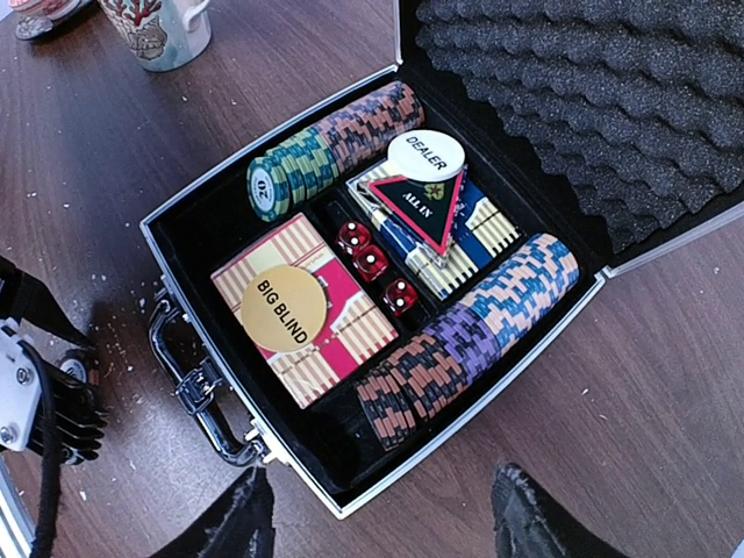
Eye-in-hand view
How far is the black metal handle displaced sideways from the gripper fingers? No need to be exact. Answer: Left by 8 cm.
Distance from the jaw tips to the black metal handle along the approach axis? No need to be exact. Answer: Around 7 cm.
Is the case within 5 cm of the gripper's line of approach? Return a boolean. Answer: False
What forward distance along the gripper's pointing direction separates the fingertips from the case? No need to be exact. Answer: Around 16 cm.
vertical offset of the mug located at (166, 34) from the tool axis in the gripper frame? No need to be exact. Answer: Up by 17 cm.
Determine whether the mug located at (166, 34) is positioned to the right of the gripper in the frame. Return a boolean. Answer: False
